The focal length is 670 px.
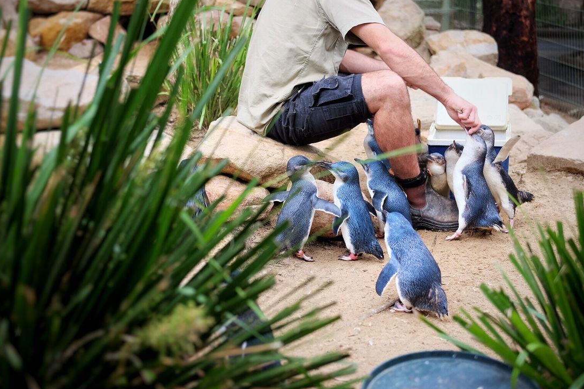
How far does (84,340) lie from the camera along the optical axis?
3.57 ft

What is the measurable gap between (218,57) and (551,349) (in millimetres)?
3432

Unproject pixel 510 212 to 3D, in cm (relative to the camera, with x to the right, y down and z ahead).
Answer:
(112, 9, 347)

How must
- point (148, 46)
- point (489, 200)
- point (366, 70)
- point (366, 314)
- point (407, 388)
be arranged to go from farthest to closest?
point (148, 46) > point (366, 70) > point (489, 200) > point (366, 314) > point (407, 388)

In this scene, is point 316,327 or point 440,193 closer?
point 316,327

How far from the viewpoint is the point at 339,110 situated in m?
3.67

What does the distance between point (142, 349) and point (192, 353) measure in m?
0.10

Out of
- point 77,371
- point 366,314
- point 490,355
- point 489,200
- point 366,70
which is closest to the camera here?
point 77,371

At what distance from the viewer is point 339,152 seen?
4496mm

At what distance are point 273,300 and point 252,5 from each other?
4187mm

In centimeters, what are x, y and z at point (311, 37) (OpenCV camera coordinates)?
(10, -86, 367)

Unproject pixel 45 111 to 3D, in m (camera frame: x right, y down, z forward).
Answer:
(-1.48, -0.50, 4.02)

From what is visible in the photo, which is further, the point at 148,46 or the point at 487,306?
the point at 148,46

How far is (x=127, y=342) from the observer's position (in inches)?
45.8

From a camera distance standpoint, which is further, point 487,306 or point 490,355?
point 487,306

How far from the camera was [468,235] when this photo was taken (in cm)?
357

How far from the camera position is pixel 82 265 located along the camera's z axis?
119 cm

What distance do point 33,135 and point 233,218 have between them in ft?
6.53

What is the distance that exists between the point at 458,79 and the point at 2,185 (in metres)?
3.43

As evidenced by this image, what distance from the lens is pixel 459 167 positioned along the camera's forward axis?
11.5 feet

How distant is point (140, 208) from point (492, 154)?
267cm

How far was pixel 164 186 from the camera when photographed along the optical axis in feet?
4.11

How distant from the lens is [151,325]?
3.75 feet
